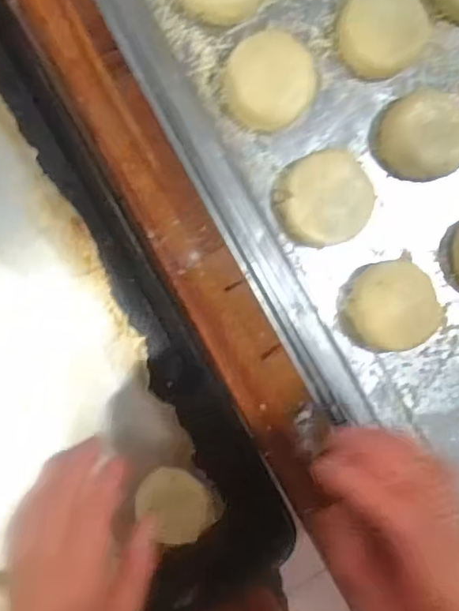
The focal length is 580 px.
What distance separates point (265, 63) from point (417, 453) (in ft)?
0.81

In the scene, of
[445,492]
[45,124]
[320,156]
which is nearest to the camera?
[445,492]

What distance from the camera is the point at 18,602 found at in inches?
12.32

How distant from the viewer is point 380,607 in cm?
28.1

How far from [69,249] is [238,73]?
198 mm

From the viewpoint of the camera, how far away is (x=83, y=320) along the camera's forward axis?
472mm

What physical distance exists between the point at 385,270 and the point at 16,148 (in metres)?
0.30

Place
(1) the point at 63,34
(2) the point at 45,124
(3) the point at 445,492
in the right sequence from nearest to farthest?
1. (3) the point at 445,492
2. (1) the point at 63,34
3. (2) the point at 45,124

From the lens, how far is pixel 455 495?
272mm

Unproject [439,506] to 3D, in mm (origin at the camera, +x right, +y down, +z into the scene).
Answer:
(96, 92, 269)

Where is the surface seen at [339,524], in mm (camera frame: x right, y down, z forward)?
(54, 108, 290)

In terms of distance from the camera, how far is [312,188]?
0.37 metres

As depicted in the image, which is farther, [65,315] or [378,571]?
[65,315]

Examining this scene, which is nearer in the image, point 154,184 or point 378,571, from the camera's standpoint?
point 378,571

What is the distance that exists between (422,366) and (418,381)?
11mm

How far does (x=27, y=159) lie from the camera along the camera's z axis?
0.46 meters

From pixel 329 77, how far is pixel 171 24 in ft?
0.36

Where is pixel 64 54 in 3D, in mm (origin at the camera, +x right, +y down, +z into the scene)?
(-117, -178, 402)

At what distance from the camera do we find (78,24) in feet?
1.33

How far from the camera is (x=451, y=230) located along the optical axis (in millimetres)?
396

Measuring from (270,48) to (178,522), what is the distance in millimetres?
350

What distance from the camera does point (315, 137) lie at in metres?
0.38

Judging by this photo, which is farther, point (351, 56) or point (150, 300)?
point (150, 300)
